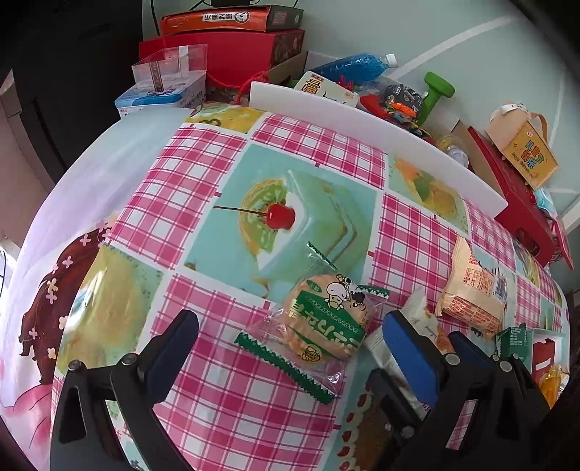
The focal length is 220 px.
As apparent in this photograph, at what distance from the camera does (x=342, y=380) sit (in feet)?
0.387

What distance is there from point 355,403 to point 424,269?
11.8 cm

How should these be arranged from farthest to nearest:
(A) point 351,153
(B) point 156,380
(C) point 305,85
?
(C) point 305,85 → (A) point 351,153 → (B) point 156,380

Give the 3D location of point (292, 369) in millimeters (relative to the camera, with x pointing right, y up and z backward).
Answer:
(2, -64, -106)

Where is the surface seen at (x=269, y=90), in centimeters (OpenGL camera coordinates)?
(-2.3, 18.9, -21.5)

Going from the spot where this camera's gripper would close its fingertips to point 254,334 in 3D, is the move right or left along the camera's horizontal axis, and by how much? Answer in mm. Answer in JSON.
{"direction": "left", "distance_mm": 19}

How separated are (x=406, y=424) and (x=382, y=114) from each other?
16.00 inches

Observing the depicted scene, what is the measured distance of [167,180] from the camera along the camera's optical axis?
14.8 centimetres

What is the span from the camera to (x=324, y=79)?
0.289m

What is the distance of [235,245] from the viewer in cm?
14.1

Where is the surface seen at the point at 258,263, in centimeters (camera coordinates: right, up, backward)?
(-1.9, -0.9, -14.0)

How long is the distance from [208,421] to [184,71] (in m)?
0.481

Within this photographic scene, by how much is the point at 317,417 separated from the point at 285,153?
19.5 cm

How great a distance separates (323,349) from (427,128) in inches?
20.95

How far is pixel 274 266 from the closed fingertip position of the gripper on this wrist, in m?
0.027

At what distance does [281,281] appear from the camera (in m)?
0.139

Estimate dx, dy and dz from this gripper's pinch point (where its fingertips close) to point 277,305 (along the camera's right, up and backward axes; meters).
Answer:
(-0.007, 0.000, -0.002)

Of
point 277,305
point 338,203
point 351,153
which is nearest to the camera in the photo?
point 277,305

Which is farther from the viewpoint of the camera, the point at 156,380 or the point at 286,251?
the point at 286,251

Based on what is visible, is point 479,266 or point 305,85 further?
point 305,85

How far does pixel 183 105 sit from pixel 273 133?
21.4cm

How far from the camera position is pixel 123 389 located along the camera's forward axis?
46 millimetres

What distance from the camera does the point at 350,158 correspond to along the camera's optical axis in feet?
0.607

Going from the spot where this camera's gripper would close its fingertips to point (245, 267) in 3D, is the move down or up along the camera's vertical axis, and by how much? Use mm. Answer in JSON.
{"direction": "up", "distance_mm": 23}

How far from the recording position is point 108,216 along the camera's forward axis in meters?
0.134

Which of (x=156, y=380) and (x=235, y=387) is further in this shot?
(x=235, y=387)

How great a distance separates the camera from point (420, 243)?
169 mm
